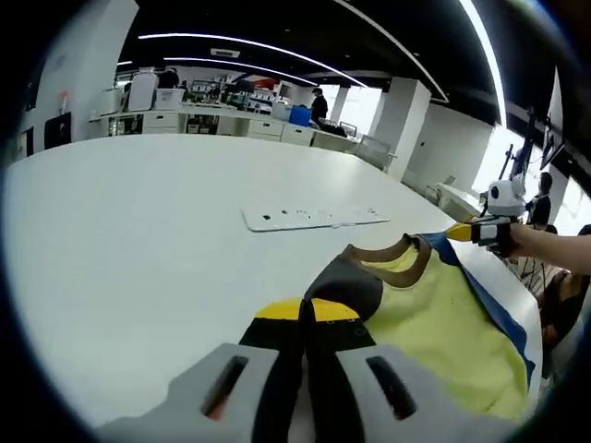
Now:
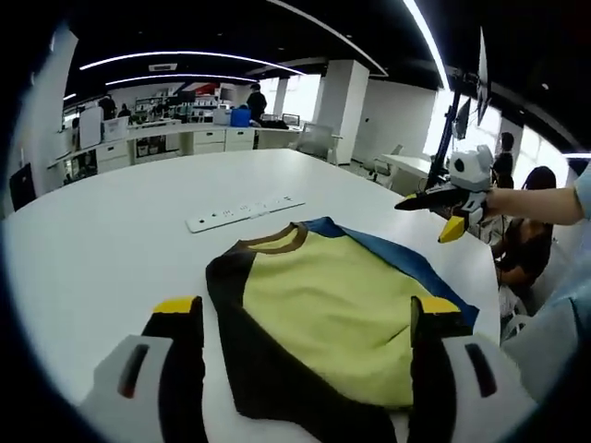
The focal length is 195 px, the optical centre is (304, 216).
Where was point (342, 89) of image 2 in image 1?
[402, 108]
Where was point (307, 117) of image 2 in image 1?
[364, 130]
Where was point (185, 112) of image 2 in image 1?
[241, 100]
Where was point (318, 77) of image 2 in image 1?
[379, 91]
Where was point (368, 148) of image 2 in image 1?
[420, 173]
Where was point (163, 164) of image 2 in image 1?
[217, 140]
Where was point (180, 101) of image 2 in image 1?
[238, 89]
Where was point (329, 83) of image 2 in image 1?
[390, 100]
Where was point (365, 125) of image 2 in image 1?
[420, 149]
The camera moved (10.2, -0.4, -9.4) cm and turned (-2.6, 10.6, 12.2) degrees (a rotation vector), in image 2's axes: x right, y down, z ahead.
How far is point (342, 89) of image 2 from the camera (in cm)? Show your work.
Match in image 1: (402, 108)
Lens distortion: too large to triangulate
Depth by eye: about 355.5 cm
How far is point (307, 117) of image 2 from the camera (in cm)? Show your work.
Match in image 1: (364, 130)
Lens distortion: too large to triangulate
Depth by eye: about 500.0 cm
